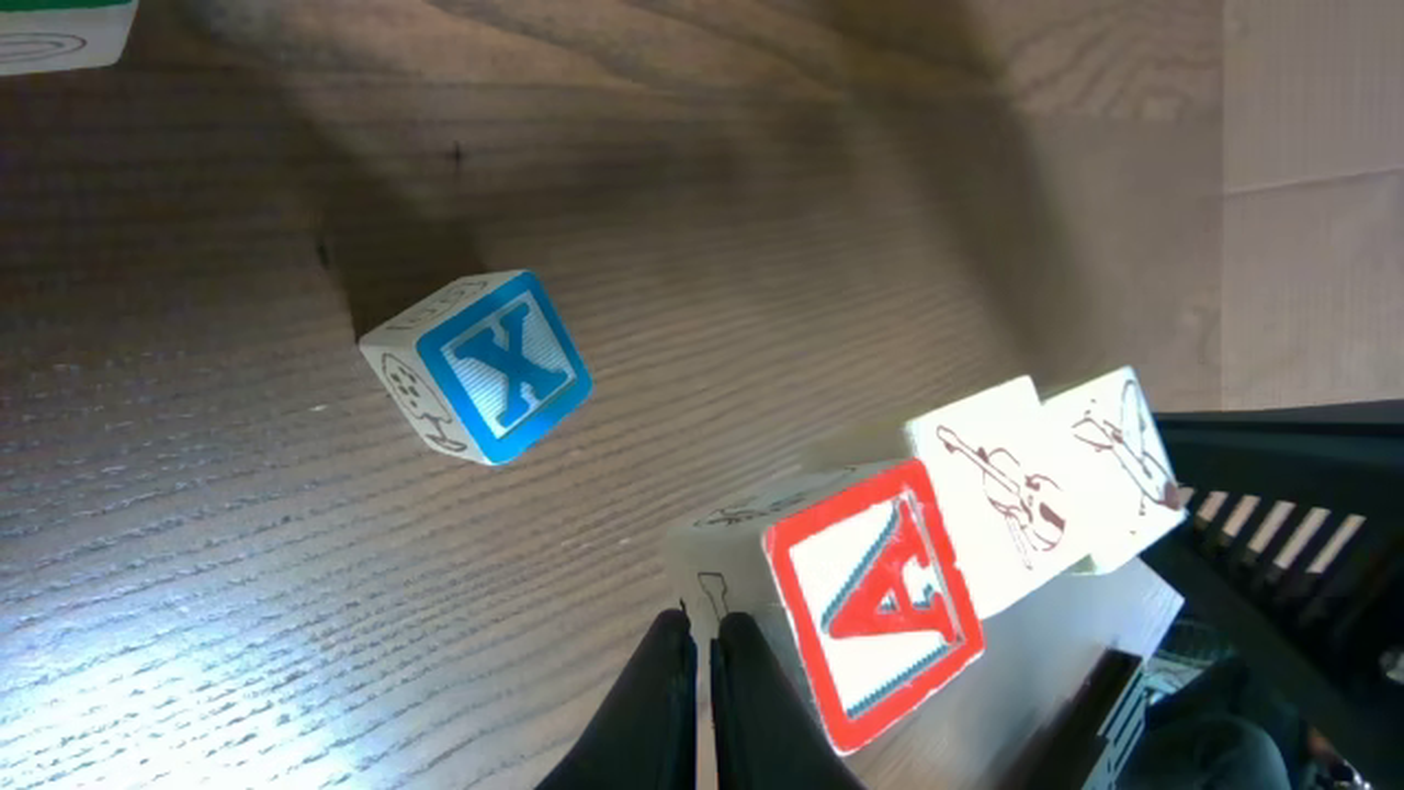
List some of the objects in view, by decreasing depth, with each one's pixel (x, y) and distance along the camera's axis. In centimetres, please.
1. white toy block: [483, 369]; 13.9 cm
2. white toy block: [1119, 475]; 13.1 cm
3. white toy block: [999, 486]; 12.0 cm
4. white toy block: [850, 576]; 8.6 cm

